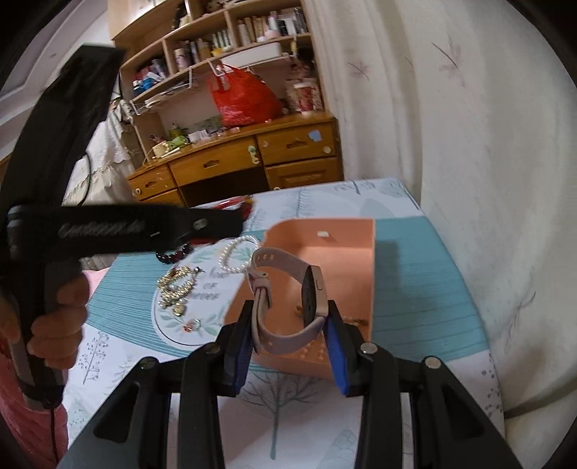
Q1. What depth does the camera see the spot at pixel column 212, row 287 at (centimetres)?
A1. 29 cm

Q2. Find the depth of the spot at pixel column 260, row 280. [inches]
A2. 5 in

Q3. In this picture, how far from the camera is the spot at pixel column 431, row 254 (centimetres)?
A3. 25 cm

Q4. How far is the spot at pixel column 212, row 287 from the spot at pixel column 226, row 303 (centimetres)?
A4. 4 cm

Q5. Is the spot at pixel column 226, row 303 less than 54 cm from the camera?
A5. yes

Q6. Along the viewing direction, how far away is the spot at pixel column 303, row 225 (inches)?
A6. 11 in

